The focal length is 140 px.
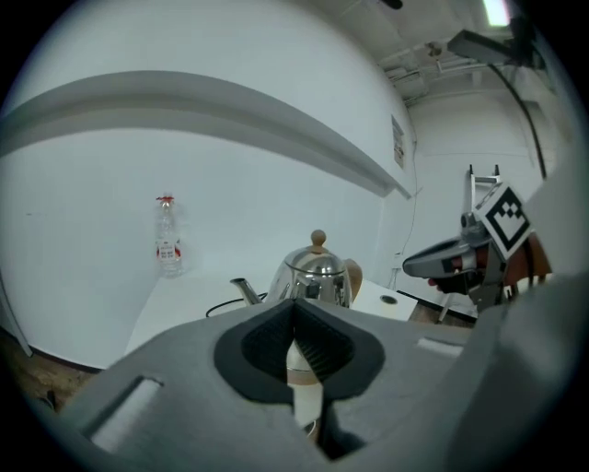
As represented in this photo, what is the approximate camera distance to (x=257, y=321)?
0.07 meters

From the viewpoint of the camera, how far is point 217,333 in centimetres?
5.5

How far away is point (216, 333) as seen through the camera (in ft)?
0.18

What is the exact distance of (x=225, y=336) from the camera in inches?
2.11

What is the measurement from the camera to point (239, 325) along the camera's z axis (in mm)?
64

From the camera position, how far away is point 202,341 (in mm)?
47
